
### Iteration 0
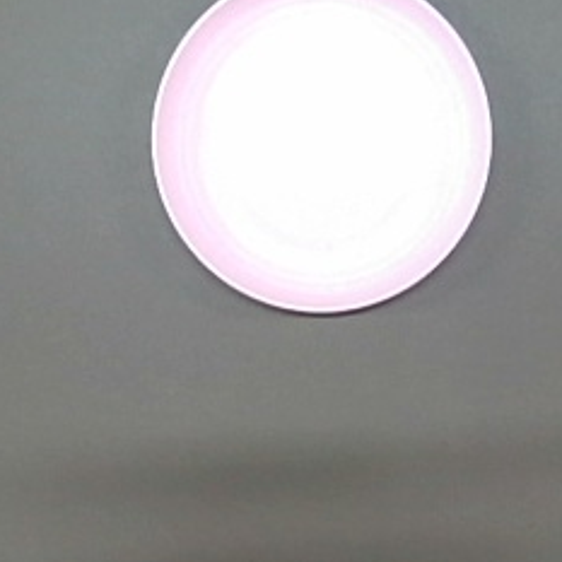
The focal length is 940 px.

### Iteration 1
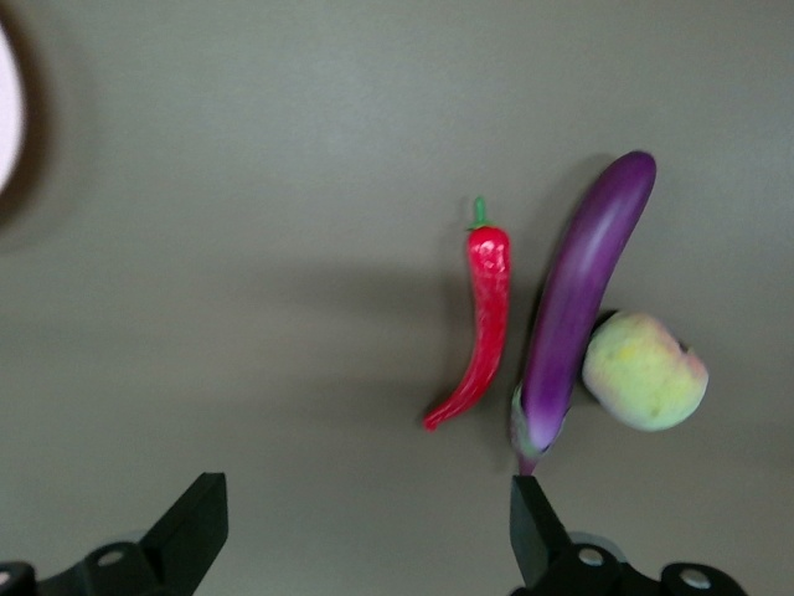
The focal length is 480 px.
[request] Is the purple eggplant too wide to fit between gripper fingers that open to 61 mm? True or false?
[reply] False
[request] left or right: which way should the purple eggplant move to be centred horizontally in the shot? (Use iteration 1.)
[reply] Left
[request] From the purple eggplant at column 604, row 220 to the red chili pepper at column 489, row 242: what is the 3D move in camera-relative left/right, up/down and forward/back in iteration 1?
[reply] Left 72 mm, down 13 mm, forward 13 mm
